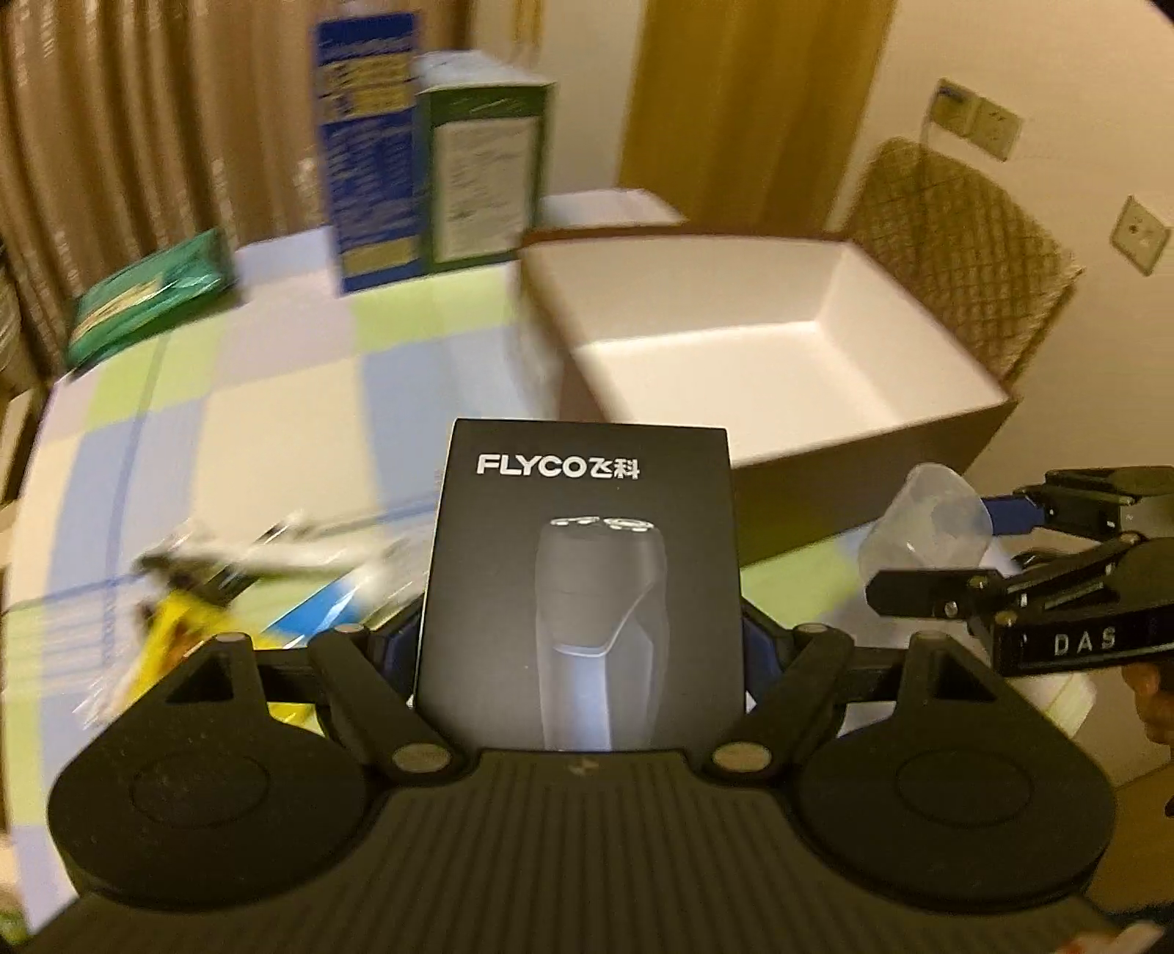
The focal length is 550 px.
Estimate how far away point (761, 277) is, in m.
0.475
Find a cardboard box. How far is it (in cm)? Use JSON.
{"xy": [585, 614], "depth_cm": 12.4}
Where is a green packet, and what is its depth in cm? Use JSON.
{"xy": [169, 289], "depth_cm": 41.1}
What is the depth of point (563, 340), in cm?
31.1
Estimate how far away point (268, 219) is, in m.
1.172
